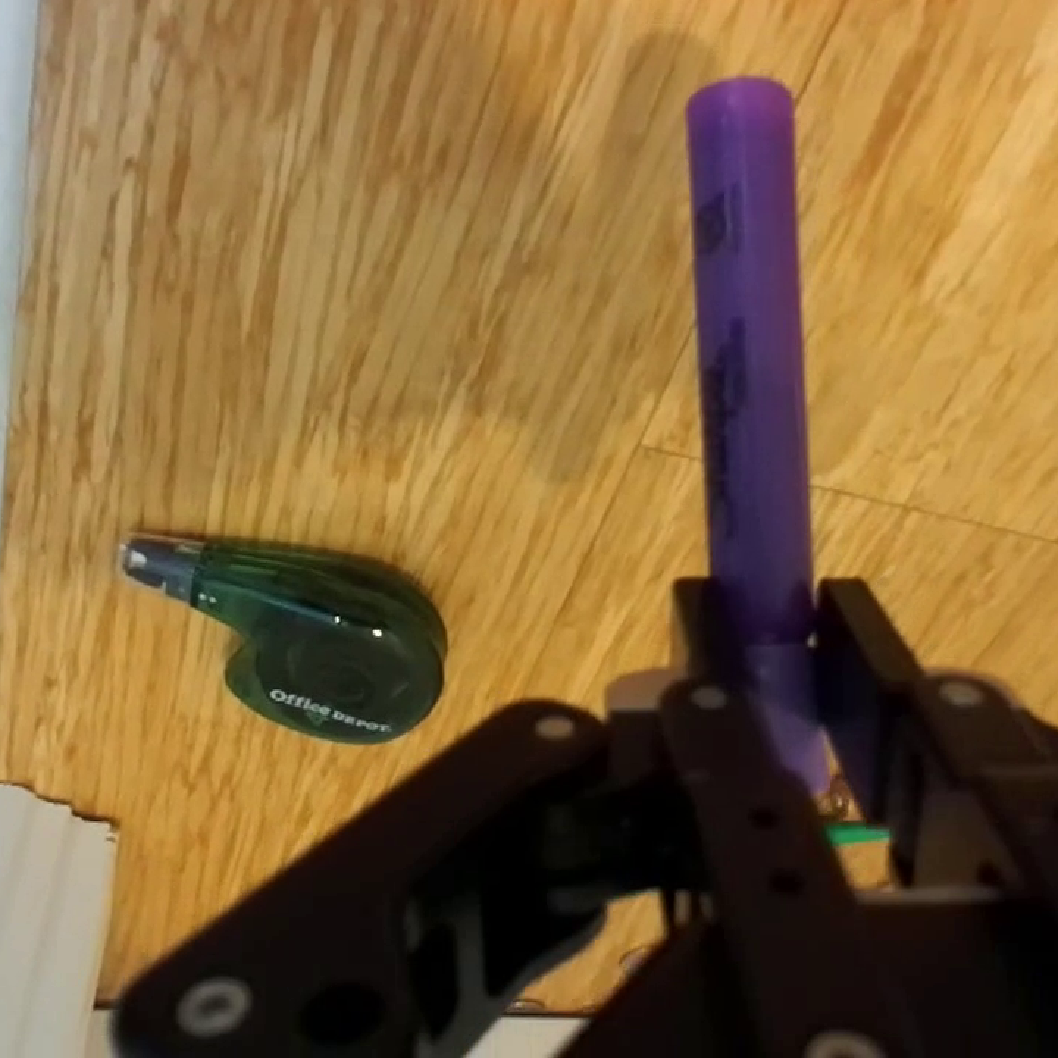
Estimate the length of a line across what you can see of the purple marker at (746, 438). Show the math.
Actual size ≈ 1.6 cm
Edges: (703, 441), (805, 435)
Size in pixels = sqrt((805 - 703)^2 + (441 - 435)^2) = 102 px
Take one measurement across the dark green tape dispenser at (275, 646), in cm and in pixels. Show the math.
Actual size ≈ 4.6 cm
Edges: (263, 716), (294, 546)
Size in pixels = sqrt((294 - 263)^2 + (716 - 546)^2) = 173 px
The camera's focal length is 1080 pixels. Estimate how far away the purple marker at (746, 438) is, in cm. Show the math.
Distance from the camera = focal length * actual size / size in pixels = 1080 * 1.6 / 102 = 16.9 cm
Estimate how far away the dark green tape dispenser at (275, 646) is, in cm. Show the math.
Distance from the camera = focal length * actual size / size in pixels = 1080 * 4.6 / 173 = 28.7 cm
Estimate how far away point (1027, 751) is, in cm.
11.5
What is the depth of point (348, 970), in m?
0.086
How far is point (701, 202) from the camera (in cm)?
17.4
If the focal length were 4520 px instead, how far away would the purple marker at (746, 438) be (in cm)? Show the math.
Distance from the camera = focal length * actual size / size in pixels = 4520 * 1.6 / 102 = 70.9 cm
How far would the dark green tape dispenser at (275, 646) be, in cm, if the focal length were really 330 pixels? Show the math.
Distance from the camera = focal length * actual size / size in pixels = 330 * 4.6 / 173 = 8.8 cm
